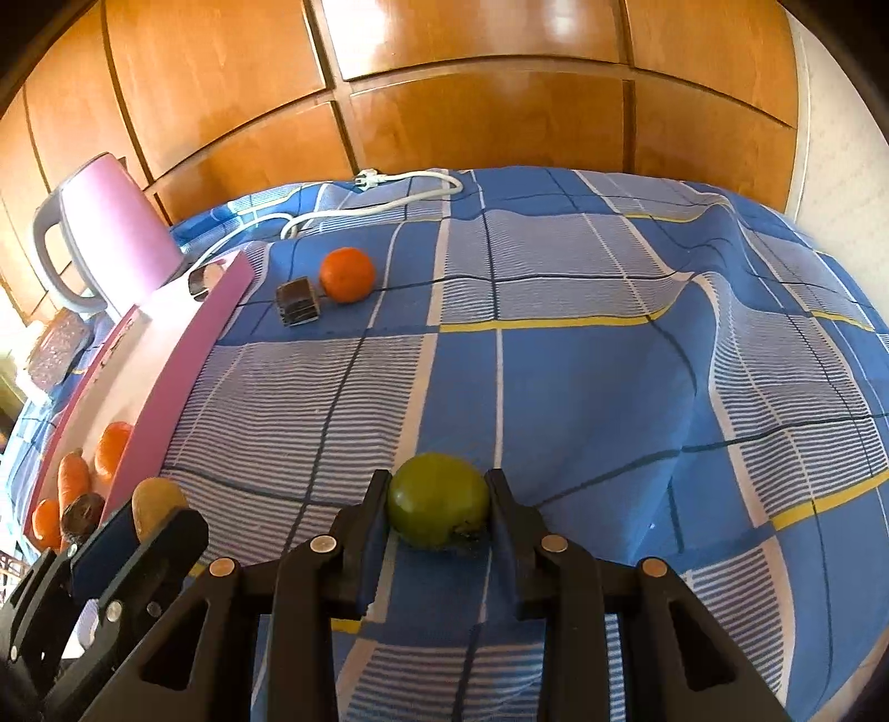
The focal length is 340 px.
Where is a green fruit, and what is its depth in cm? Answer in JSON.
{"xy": [436, 505], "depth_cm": 9.7}
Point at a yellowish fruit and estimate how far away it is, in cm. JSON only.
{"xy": [155, 497], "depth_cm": 8.2}
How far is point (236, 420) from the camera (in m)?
0.171
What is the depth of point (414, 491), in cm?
10.0
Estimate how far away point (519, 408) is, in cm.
14.9
